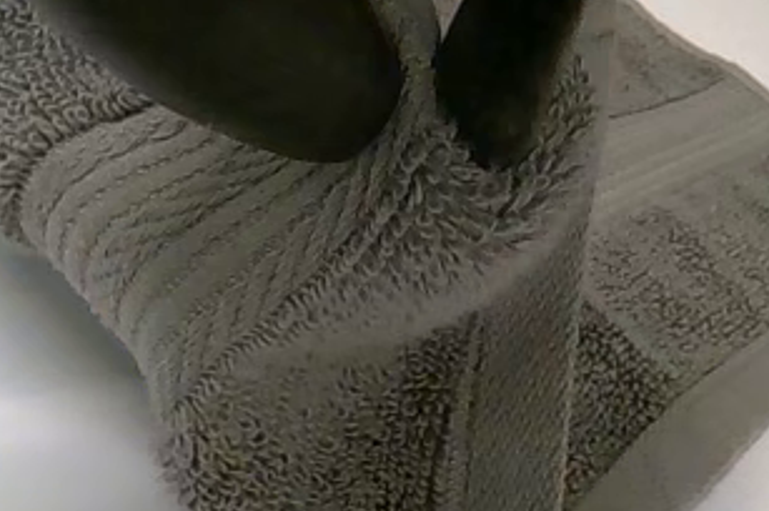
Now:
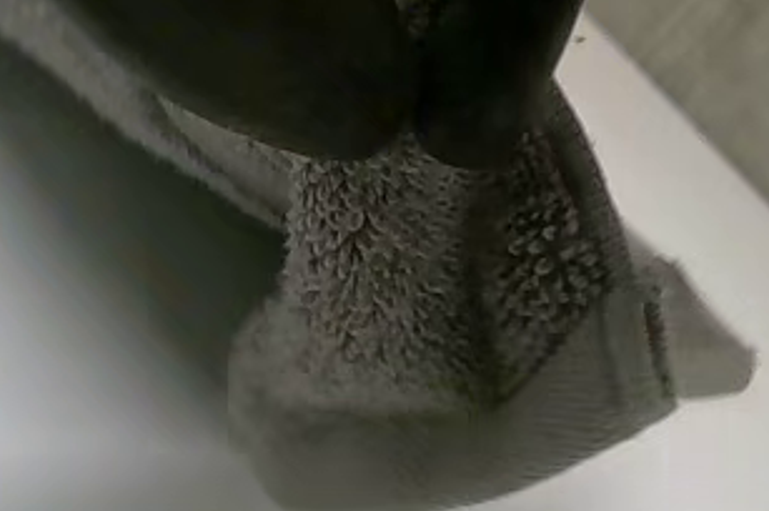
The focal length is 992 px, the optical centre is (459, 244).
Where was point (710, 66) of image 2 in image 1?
out of view
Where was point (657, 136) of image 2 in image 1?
out of view
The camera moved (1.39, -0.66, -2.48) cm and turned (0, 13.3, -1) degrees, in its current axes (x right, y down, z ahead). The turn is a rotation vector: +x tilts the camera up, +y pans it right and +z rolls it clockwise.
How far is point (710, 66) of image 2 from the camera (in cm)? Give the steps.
Match in image 1: out of view, so can't triangulate
Depth by eye ≈ 72.0 cm
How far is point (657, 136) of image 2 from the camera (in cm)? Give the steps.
Match in image 1: out of view, so can't triangulate
Depth by eye ≈ 67.0 cm
